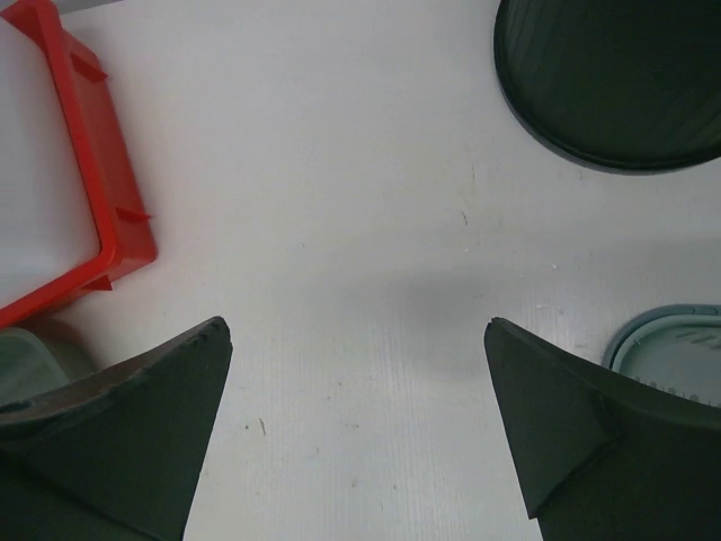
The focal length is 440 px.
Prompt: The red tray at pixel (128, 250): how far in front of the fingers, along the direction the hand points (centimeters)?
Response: 19cm.

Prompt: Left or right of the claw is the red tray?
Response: Left.

